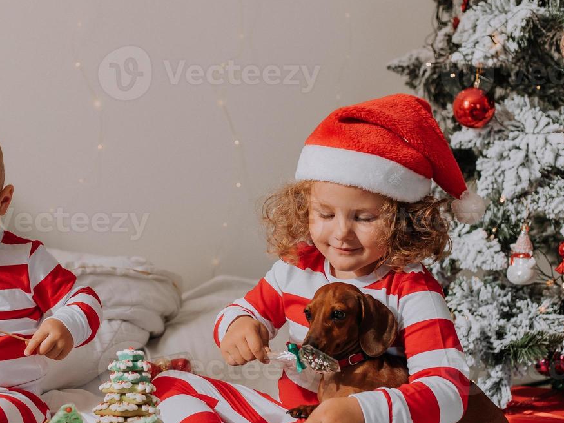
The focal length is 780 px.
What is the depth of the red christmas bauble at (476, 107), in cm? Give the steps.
Edges: (452, 107), (494, 107)
Physical size ≈ 9.7 cm
Apparent size = 494 − 452 = 42 px
Distance = focal length × physical size ÷ apparent size = 780 × 9.7 ÷ 42 = 180.1 cm
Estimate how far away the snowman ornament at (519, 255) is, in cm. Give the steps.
Edges: (527, 224), (518, 285)
Physical size ≈ 14.0 cm
Apparent size = √((527 − 518)² + (285 − 224)²) = 62 px
Distance = focal length × physical size ÷ apparent size = 780 × 14.0 ÷ 62 = 176.1 cm
